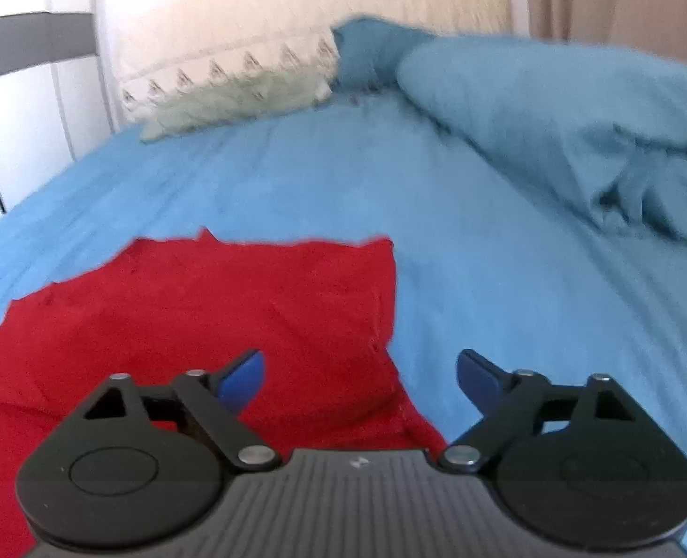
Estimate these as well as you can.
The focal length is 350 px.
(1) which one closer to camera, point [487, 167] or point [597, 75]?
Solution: Point [597, 75].
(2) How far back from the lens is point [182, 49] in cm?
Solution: Approx. 108.4 centimeters.
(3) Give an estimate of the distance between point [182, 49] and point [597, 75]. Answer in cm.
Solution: Approx. 145.3 centimeters.
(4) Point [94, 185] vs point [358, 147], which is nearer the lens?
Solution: Point [358, 147].
